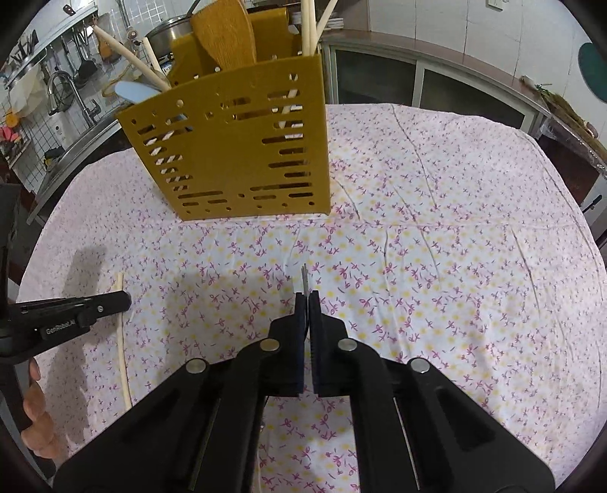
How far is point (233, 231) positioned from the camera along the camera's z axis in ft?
0.654

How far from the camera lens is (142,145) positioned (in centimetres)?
13.9

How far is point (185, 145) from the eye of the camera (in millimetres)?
144

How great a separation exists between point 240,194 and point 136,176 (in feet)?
0.760

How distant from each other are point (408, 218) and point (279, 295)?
122 mm

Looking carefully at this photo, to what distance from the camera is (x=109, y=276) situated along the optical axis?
18.7 centimetres

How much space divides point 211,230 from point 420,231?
0.597 ft

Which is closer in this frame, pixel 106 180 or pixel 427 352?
pixel 427 352

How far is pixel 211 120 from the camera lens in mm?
129

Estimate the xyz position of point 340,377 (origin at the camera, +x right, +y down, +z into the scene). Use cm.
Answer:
(1.2, 4.5, 6.7)

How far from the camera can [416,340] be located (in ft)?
0.430

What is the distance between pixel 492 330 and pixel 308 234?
0.546ft

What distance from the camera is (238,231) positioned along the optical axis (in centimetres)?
19.9

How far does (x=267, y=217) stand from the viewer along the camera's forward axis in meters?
0.204

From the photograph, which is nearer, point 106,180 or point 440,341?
point 440,341

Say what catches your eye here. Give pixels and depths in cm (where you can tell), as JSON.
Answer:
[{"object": "yellow utensil holder", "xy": [235, 152], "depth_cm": 15.1}, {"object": "fork", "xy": [304, 280]}]

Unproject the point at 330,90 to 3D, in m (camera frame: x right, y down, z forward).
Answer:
(0.152, -0.842, 1.110)

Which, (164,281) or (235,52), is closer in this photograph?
(235,52)
